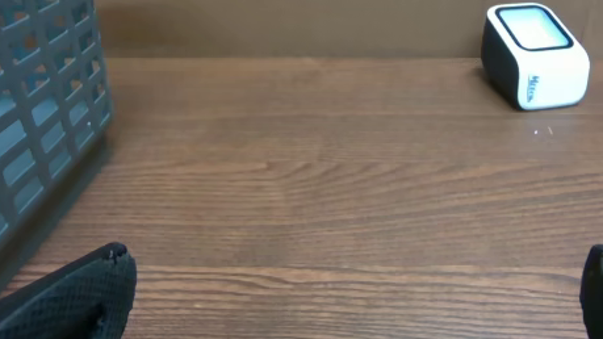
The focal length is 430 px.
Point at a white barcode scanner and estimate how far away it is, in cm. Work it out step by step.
Pixel: (535, 62)
Endpoints: (482, 56), (586, 56)
Size in the image = 586 − 482 = 104 px
True size ≈ 11.7 cm
Distance = focal length × true size / size in the image = 430 × 11.7 / 104 = 48.4 cm
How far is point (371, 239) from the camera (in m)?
0.319
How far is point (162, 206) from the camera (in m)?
0.349
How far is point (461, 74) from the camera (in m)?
0.569
